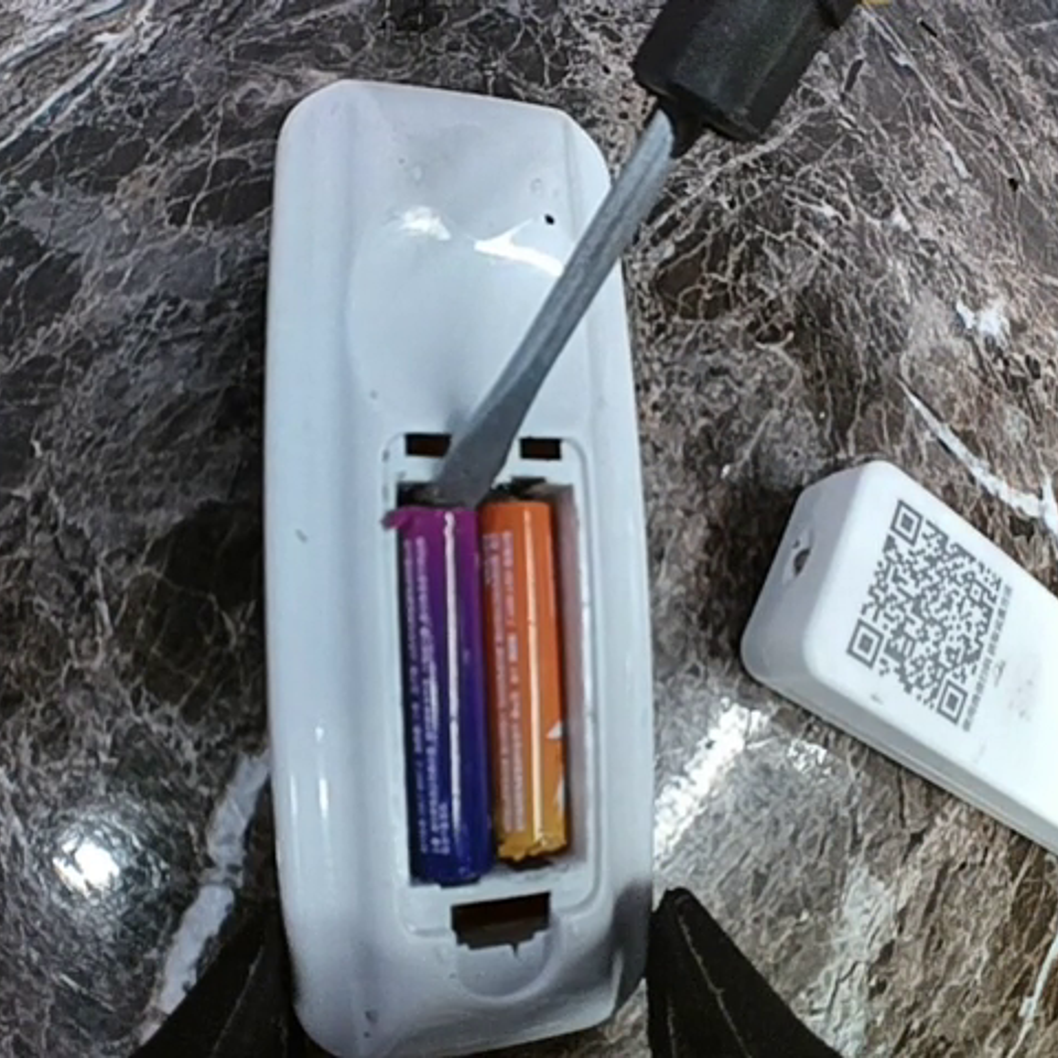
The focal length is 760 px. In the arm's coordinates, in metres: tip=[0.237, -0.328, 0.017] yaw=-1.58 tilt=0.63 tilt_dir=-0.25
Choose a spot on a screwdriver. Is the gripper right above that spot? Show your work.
Screwdriver: at (721, 65)
Going straight down, the gripper lands at: (477, 932)
Gap right in the picture ~ 0.015 m
Gap up in the picture ~ 0.090 m
Picture right, in the arm's axes = (cos(yaw), sin(yaw)) = (cos(-1.58), sin(-1.58)) = (-0.009, -1.000)
Picture up, in the arm's axes = (-sin(yaw), cos(yaw)) = (1.000, -0.009)
Move = gap right * picture right + gap up * picture up = 0.015 * (-0.009, -1.000) + 0.090 * (1.000, -0.009) = (0.090, -0.016) m
Goal = tip + move = (0.237, -0.328) + (0.090, -0.016) = (0.327, -0.344) m
Length of the move = sqrt(0.090**2 + (-0.016)**2) = 0.091 m
Lined up (within 0.02 m)? 0.091 >= 0.02, so no
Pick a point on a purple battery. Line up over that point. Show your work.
Purple battery: at (441, 585)
Going straight down, the gripper lands at: (477, 932)
Gap right in the picture ~ -0.006 m
Gap up in the picture ~ 0.046 m
Picture right, in the arm's axes = (cos(yaw), sin(yaw)) = (cos(-1.58), sin(-1.58)) = (-0.009, -1.000)
Picture up, in the arm's axes = (-sin(yaw), cos(yaw)) = (1.000, -0.009)
Move = gap right * picture right + gap up * picture up = -0.006 * (-0.009, -1.000) + 0.046 * (1.000, -0.009) = (0.046, 0.006) m
Goal = tip + move = (0.237, -0.328) + (0.046, 0.006) = (0.283, -0.322) m
Length of the move = sqrt(0.046**2 + 0.006**2) = 0.046 m
Lined up to begin with (within 0.02 m)? 0.046 >= 0.02, so no
